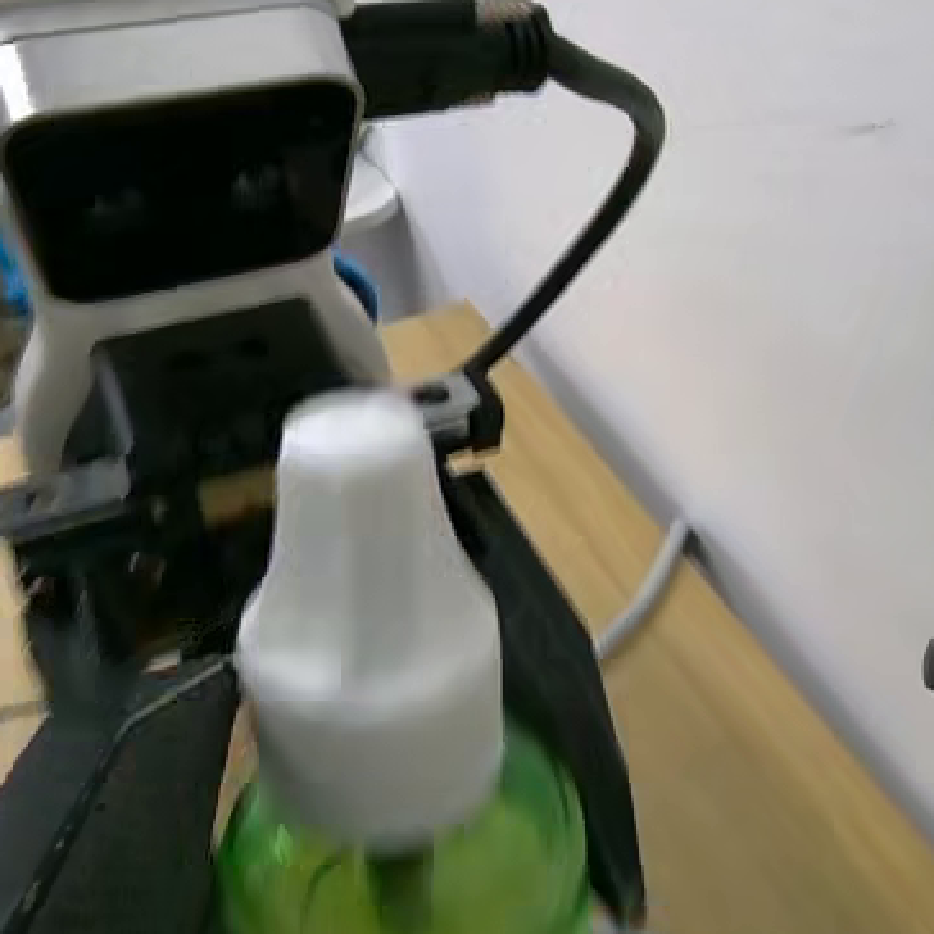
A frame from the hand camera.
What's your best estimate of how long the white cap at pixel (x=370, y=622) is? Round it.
4 cm.

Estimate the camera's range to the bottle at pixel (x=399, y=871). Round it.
10 cm.

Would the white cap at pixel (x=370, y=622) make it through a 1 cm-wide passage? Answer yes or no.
No.

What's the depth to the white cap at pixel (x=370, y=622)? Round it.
9 cm.

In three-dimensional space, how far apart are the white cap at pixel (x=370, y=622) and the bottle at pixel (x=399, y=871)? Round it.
3 cm.

